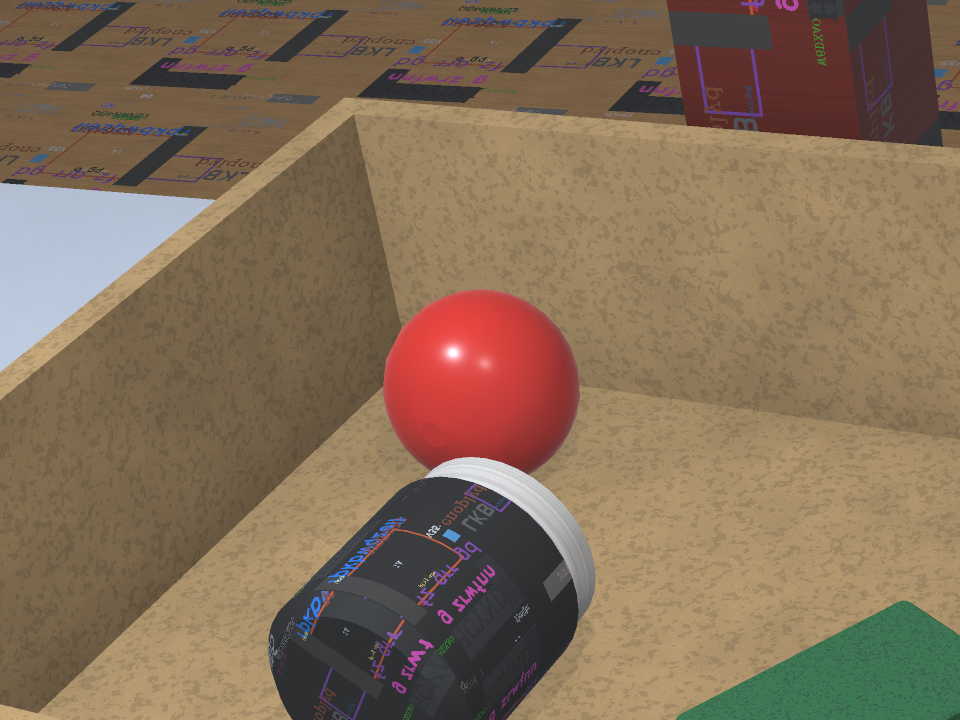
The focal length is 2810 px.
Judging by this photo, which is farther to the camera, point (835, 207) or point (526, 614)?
point (835, 207)

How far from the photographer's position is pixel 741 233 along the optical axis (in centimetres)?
106.9

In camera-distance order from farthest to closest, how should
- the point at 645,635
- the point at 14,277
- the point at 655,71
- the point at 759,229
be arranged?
the point at 655,71, the point at 14,277, the point at 759,229, the point at 645,635

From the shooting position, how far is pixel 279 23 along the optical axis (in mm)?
3490

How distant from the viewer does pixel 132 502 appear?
1.050 meters

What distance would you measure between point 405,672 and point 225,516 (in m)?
0.219

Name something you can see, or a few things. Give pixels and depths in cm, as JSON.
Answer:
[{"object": "jar", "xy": [438, 603], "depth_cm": 90.4}]

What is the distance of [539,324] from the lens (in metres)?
1.069

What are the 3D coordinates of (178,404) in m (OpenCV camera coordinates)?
(-0.114, 0.017, 1.066)

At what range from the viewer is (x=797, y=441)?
1085 mm

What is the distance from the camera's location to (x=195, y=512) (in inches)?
42.64

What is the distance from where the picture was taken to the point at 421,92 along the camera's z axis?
3.221 meters

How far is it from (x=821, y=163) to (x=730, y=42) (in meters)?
0.062

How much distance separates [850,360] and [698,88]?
11.9 cm

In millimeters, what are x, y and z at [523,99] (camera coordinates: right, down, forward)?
(49, -292, 3152)

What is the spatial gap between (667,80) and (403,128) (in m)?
2.020

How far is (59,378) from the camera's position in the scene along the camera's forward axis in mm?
1006
